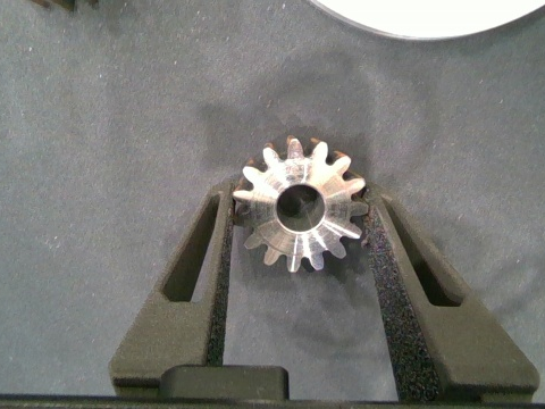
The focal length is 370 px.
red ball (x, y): not in this picture
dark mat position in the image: (40, 227)
